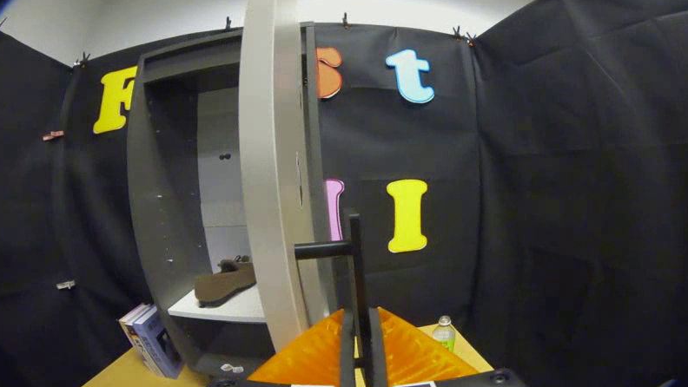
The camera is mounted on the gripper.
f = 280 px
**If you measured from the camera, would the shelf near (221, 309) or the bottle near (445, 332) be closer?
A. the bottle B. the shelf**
B

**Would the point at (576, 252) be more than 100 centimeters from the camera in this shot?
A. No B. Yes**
A

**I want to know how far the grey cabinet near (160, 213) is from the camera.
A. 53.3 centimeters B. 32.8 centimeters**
A

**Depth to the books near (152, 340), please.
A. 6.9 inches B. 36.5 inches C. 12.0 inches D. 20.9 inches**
D

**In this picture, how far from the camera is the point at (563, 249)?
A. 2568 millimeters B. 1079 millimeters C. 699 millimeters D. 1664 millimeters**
C

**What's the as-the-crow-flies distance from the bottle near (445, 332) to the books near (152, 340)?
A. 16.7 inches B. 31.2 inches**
B

